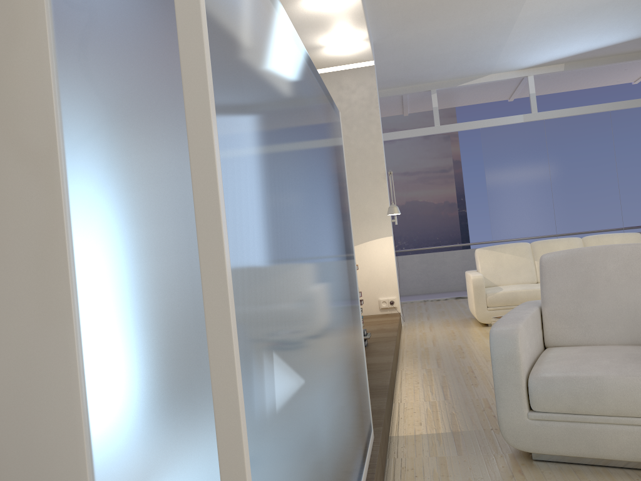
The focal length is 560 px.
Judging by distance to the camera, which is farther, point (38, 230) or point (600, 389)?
point (600, 389)

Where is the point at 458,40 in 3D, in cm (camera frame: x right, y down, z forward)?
(182, -264, 733)

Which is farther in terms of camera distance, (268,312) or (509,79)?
(509,79)

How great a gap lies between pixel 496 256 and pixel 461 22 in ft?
9.39

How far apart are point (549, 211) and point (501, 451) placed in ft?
23.4

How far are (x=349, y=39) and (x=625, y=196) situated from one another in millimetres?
5421

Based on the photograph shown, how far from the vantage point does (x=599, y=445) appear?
7.22 feet

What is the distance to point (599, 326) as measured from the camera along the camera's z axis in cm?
268

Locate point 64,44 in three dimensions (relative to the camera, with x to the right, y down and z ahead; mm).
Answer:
(-356, -273, 772)

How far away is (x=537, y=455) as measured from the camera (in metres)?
2.35

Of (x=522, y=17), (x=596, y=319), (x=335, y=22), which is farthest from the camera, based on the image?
(x=522, y=17)

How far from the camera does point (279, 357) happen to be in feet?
3.12

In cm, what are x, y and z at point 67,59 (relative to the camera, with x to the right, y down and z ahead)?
(-35, -25, 77)

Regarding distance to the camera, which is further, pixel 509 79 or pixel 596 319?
pixel 509 79

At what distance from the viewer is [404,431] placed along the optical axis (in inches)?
114

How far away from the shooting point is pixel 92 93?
2.51 feet

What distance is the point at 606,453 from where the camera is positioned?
219 cm

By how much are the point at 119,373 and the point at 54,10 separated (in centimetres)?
51

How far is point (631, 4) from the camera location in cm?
672

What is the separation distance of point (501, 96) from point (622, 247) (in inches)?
320

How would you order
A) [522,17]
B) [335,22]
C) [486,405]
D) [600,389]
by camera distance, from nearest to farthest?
[600,389]
[486,405]
[335,22]
[522,17]

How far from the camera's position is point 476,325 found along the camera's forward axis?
6159mm

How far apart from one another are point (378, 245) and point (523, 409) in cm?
444
